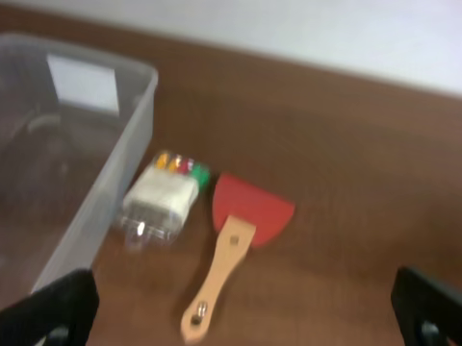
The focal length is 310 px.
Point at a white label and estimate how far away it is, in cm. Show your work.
Position in the image: (85, 81)
Endpoints: (52, 77), (117, 92)
Apparent size = √((117 - 52)² + (92 - 77)²) = 67 px
Real size ≈ 8.4 cm
Depth = focal length × real size / apparent size = 310 × 8.4 / 67 = 38.9 cm
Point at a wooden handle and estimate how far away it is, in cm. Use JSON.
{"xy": [234, 239], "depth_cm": 33.8}
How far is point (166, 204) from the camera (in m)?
0.326
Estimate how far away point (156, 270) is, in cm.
31.6
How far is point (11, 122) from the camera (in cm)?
38.6
